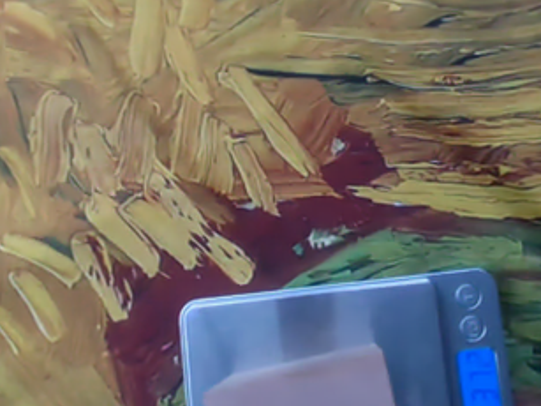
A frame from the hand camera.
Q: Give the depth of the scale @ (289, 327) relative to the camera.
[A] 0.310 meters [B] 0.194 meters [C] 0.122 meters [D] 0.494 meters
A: [A] 0.310 meters
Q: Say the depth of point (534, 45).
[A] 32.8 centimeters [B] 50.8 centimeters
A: [A] 32.8 centimeters
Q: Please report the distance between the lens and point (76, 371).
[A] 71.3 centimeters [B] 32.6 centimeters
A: [B] 32.6 centimeters
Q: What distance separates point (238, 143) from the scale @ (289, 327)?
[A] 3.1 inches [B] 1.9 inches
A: [A] 3.1 inches
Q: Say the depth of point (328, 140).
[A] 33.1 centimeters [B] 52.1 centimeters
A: [A] 33.1 centimeters
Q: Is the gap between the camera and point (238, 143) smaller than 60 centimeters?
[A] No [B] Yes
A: [B] Yes
